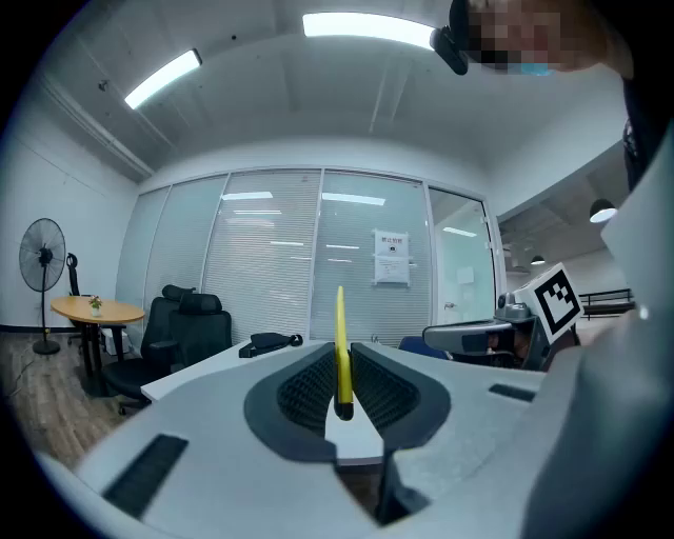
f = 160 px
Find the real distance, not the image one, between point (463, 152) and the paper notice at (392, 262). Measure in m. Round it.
2.1
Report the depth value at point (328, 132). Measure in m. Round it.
1.5
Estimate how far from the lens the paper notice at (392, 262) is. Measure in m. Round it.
1.3
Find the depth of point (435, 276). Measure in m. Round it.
1.3
